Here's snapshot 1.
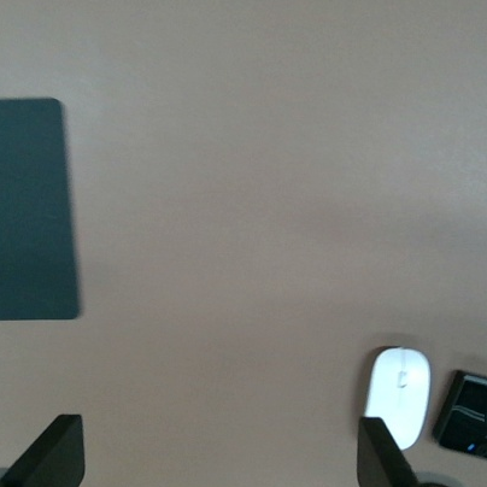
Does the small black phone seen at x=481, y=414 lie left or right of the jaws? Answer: Right.
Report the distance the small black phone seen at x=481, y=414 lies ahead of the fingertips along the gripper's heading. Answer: Around 30 cm.
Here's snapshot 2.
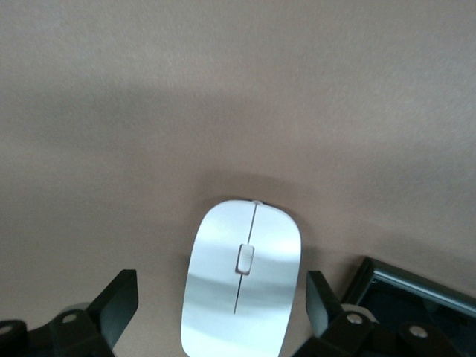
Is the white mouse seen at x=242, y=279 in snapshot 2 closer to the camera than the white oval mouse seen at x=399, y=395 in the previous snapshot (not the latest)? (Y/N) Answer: Y.
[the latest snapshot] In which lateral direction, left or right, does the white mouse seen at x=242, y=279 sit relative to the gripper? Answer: Right.
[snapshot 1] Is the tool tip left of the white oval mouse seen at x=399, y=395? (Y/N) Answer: Y.
